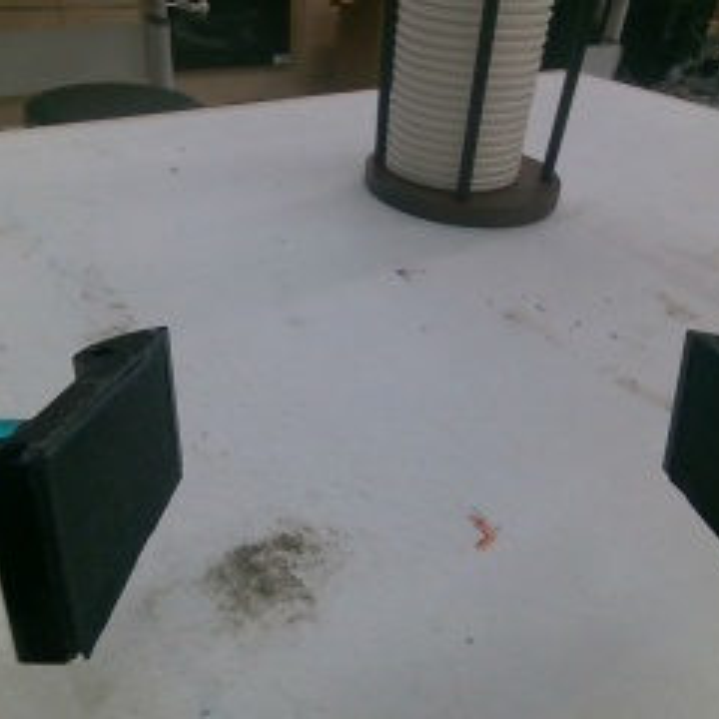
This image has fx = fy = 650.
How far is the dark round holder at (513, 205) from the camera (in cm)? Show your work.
Real span ≈ 9.9 cm
Edge pixels: (372, 191), (558, 191)
Apparent span = 558 − 372 = 186 px
Distance from the camera = focal length × real span / apparent span = 650 × 9.9 / 186 = 34.6 cm
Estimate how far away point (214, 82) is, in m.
2.491
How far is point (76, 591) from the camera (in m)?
0.068
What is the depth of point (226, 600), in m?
0.142
